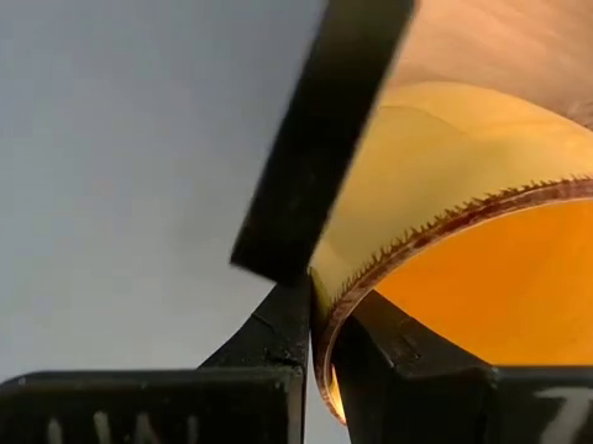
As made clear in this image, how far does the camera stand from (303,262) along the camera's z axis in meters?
0.10

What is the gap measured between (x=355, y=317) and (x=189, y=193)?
0.17 metres

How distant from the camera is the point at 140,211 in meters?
0.23

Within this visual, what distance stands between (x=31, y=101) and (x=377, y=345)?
0.24m

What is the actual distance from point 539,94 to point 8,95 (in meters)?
0.28

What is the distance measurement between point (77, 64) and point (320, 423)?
26.4 cm

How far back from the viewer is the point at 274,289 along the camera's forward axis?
89mm

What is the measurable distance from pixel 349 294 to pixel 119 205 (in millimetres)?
192

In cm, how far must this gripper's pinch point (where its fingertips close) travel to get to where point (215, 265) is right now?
14.4

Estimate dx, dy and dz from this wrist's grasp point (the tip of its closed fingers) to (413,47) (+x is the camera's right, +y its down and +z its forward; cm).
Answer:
(4.5, -9.9, 7.6)

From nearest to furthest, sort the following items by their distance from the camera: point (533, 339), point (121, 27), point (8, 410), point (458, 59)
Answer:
point (8, 410) → point (533, 339) → point (458, 59) → point (121, 27)

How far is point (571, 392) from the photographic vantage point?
3.6 centimetres

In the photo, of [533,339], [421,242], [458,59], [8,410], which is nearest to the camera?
[8,410]

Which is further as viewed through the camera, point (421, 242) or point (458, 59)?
point (458, 59)

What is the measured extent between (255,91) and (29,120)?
12.7cm

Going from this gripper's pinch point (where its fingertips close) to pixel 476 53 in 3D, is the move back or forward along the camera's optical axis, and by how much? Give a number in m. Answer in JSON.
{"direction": "forward", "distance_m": 0.078}

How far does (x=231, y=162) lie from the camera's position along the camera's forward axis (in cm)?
23.1

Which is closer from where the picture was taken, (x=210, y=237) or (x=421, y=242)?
(x=421, y=242)

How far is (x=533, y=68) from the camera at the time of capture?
7.52 inches

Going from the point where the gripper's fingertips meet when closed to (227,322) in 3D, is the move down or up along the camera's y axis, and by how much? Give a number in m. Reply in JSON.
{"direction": "down", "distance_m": 0.044}

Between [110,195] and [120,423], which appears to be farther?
[110,195]

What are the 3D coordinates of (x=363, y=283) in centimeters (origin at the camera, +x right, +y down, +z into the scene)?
(1.3, 1.2, 7.6)

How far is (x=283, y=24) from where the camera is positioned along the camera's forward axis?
0.22 metres

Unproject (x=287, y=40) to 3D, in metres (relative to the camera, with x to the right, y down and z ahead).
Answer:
(-0.005, -0.100, 0.220)

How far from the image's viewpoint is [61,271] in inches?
9.29

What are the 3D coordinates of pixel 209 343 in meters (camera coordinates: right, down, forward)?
(-0.055, 0.077, 0.251)

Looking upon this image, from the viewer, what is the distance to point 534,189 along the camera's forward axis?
0.07 metres
